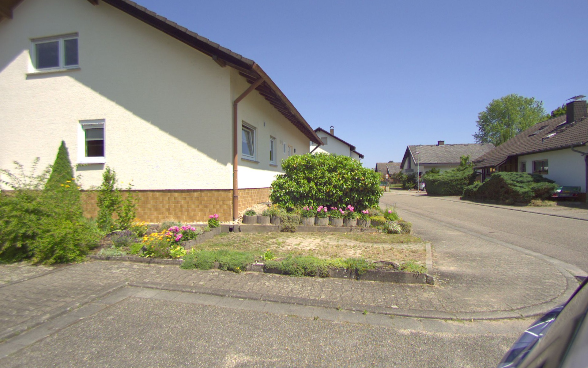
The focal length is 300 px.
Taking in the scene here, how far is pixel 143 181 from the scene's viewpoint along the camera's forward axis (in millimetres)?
8896

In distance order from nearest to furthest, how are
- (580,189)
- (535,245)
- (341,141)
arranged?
1. (535,245)
2. (580,189)
3. (341,141)

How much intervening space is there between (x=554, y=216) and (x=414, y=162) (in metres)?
39.6

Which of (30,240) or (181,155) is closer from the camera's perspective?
(30,240)

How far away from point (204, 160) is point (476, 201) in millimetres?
19814

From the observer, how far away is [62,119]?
9.51 m

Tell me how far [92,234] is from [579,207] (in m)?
20.5

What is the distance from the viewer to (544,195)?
1761 centimetres

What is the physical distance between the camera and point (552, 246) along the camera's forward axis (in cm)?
704

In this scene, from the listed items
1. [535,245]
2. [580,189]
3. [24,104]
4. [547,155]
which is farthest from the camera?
[547,155]

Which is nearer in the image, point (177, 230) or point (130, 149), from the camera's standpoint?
point (177, 230)

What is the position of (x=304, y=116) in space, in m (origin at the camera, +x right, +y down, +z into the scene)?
(0.62, -2.72, 13.41)

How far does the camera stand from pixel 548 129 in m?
24.7

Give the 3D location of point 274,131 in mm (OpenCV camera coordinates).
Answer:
(-659, -1976, 12684)

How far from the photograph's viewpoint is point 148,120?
8910mm

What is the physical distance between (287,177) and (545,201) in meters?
16.5

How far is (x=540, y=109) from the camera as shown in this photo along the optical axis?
6274cm

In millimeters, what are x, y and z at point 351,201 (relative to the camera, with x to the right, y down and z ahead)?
(1786, 568, 8803)

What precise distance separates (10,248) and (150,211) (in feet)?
11.7

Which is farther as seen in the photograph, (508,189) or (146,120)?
(508,189)

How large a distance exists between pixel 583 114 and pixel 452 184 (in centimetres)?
1013

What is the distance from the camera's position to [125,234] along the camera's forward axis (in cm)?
605

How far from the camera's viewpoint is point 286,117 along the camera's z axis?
48.3 feet
